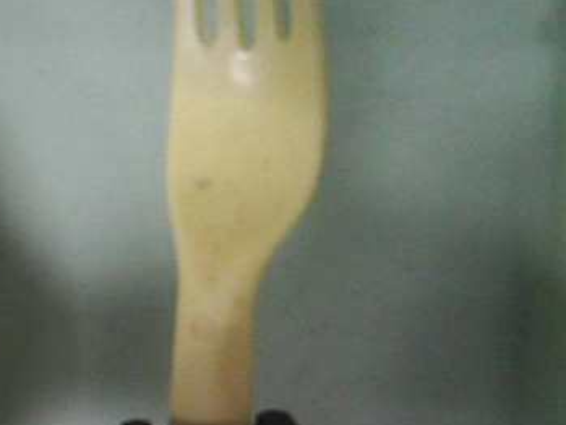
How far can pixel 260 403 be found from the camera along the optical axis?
6.43 inches

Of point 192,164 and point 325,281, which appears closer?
point 192,164

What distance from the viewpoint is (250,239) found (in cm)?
11.4

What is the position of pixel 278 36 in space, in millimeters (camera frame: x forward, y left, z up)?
(119, 1, 26)

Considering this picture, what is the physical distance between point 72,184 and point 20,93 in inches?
0.81

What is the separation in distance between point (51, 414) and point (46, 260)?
0.03 m

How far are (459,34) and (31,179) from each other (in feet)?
0.30

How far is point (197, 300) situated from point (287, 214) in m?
0.02

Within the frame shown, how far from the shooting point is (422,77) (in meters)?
0.17

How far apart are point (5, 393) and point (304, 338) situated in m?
0.06

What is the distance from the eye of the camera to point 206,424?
0.352ft

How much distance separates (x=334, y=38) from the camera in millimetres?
166

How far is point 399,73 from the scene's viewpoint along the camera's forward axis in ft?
0.55

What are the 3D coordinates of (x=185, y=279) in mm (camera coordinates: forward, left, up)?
(114, 14, -10)

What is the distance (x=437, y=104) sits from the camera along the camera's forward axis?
6.66 inches

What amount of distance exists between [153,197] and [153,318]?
25 millimetres

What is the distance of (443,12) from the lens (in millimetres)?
170

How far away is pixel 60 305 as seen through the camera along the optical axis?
158 millimetres

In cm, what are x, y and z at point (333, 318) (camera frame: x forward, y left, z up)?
(16.6, -1.0, -2.2)

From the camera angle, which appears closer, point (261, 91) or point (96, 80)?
point (261, 91)
